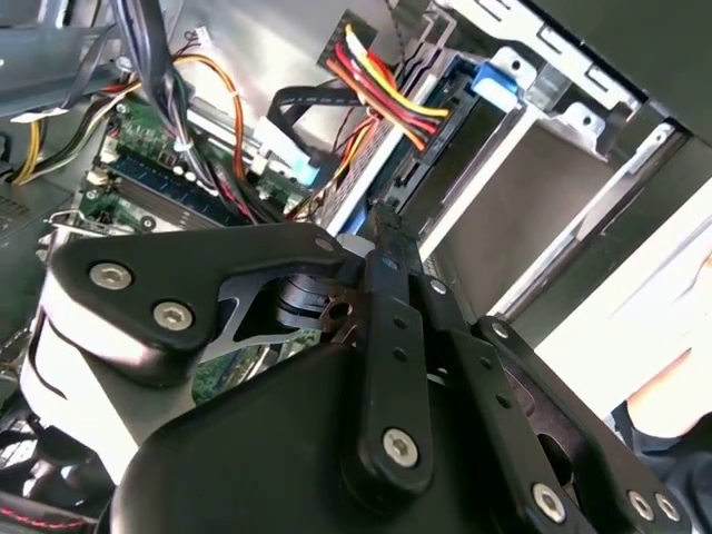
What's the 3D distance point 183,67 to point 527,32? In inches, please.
About 9.4 in.
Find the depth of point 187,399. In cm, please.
About 7.1 cm.
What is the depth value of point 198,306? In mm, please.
About 75 mm.
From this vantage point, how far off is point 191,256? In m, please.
About 0.086 m.
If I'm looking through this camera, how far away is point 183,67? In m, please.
About 0.296 m.
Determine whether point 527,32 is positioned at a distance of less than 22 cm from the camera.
Yes.
